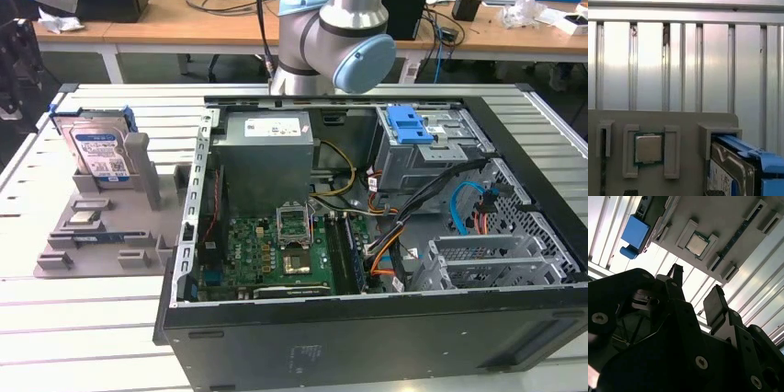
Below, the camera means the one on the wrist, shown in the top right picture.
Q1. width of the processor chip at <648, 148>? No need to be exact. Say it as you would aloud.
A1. One inch

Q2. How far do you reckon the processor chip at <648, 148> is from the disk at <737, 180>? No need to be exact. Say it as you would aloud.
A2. Five inches

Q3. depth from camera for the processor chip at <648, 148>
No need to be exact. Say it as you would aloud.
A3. Thirteen inches

